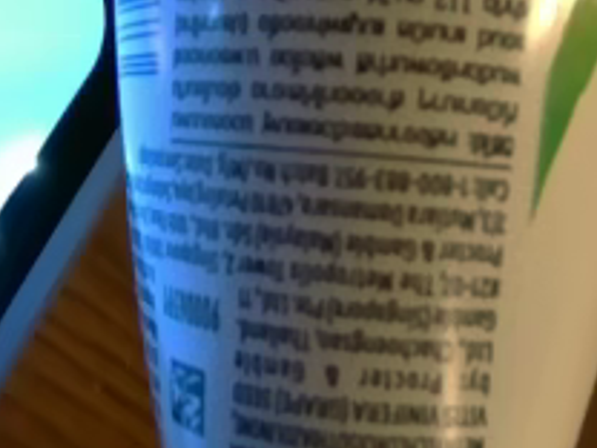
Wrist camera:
I'd like the distance from the camera to the point at (121, 311).
Options: 24.6 centimeters | 76.6 centimeters | 43.4 centimeters
24.6 centimeters

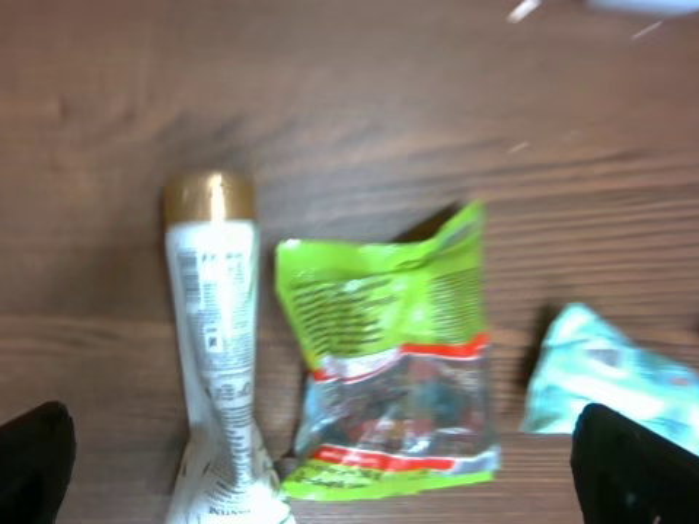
I'd like the distance from the camera to the green packet near (395, 357).
Options: 10.2 centimeters | 41.6 centimeters | 16.3 centimeters | 26.0 centimeters
26.0 centimeters

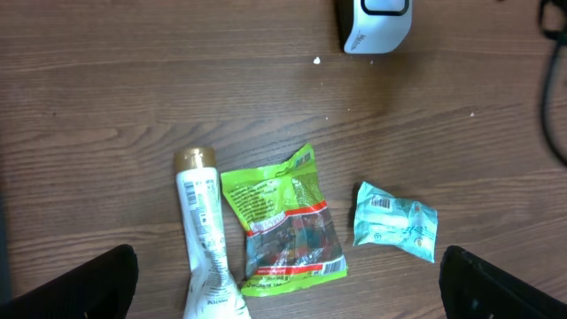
I'd like the distance from the camera to the tube near (203, 231).
Options: 104.6 centimeters | 57.0 centimeters | 31.1 centimeters | 16.9 centimeters
31.1 centimeters

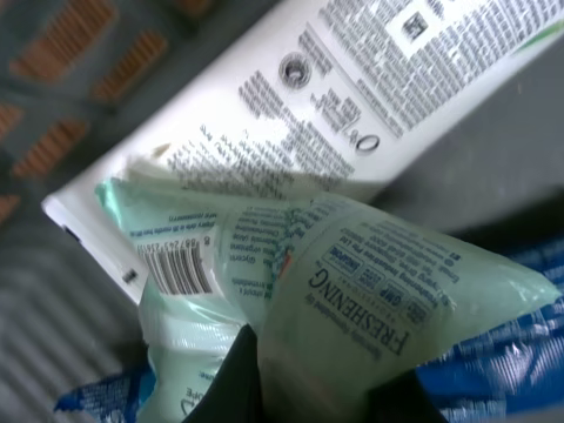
I'd like the distance from the camera to the point at (25, 223).
Options: 14.7 centimeters | 10.1 centimeters | 21.3 centimeters | 31.0 centimeters
14.7 centimeters

